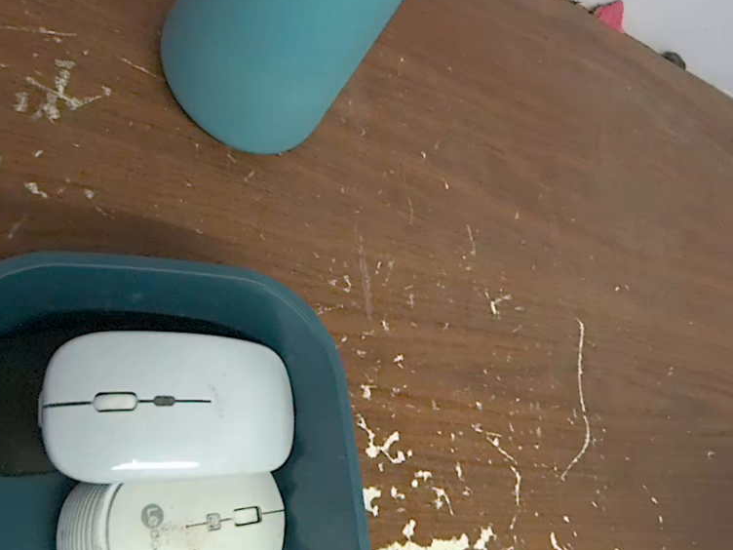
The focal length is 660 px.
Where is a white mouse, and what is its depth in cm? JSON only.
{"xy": [151, 405], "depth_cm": 25.0}
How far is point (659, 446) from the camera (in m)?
0.502
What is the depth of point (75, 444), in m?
0.237
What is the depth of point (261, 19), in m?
0.297
